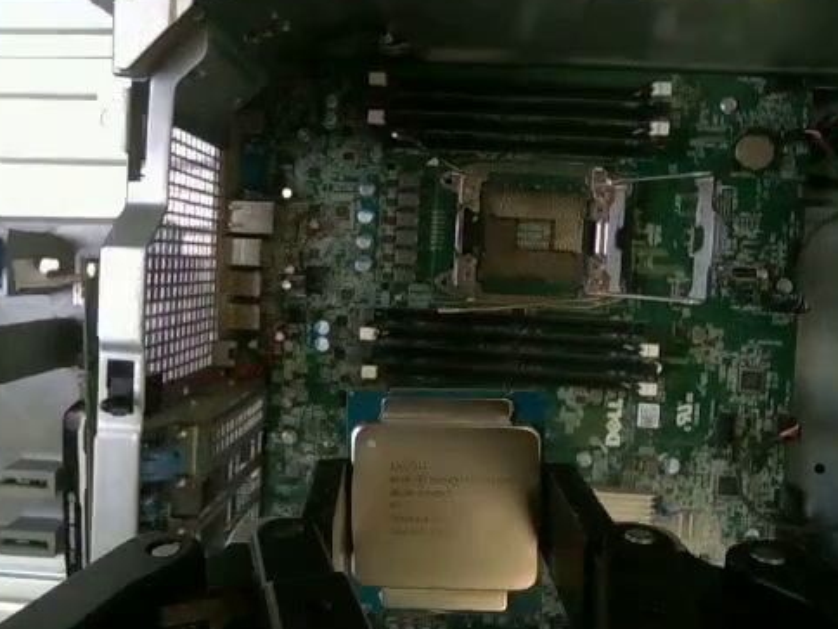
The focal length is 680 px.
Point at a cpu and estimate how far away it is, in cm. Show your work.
Location: (445, 505)
Endpoints: (441, 609), (448, 400)
Size in pixels = √((448 − 441)² + (609 − 400)²) = 209 px
Actual size ≈ 4.2 cm
Distance from the camera = focal length × actual size / size in pixels = 680 × 4.2 / 209 = 13.7 cm
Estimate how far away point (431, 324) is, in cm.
37.7
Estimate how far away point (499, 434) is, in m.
0.14
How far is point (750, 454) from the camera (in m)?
0.37
